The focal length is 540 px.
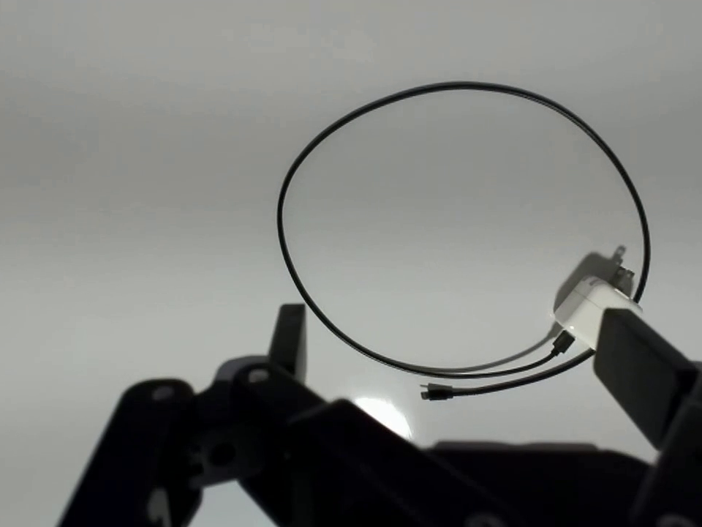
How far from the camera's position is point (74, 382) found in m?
0.455

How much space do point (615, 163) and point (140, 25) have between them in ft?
1.188

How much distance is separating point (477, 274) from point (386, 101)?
0.149m

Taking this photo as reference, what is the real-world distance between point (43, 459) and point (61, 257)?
0.607 feet

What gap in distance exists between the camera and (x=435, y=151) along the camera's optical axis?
0.402 metres

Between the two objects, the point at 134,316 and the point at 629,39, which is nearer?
the point at 629,39

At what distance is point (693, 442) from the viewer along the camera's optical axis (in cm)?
8.8

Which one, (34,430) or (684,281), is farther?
(34,430)

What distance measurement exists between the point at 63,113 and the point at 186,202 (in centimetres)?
11.0

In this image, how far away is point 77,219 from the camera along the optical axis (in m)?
0.423

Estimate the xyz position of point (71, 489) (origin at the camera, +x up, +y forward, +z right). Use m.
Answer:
(-0.200, 0.478, -0.248)

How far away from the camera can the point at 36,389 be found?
0.457 meters

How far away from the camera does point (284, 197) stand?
41.3 centimetres

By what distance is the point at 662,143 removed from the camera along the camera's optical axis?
0.396 metres

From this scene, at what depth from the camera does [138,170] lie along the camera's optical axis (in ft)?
1.355

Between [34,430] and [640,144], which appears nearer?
[640,144]

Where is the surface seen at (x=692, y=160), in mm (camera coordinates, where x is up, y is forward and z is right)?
(77, 398, 255)

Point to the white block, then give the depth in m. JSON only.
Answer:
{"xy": [586, 311], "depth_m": 0.394}
